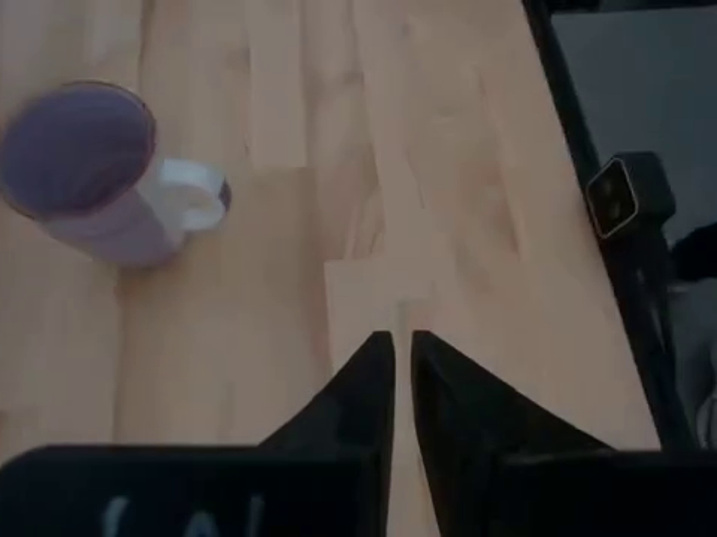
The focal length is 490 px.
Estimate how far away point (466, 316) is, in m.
0.325
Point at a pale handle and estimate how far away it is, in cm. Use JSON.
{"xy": [182, 172], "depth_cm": 26.6}
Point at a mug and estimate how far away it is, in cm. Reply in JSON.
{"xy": [85, 179], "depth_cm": 29.9}
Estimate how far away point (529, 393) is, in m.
0.308
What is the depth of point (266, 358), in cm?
31.4
